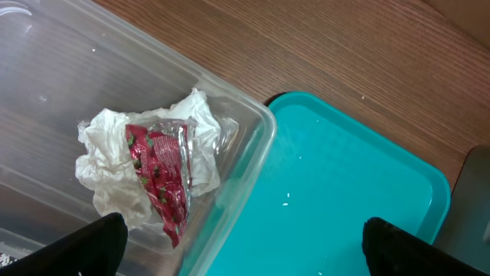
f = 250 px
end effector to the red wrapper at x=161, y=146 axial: 139 mm.
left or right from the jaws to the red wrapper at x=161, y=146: Left.
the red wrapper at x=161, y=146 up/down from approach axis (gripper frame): Down by 38 mm.
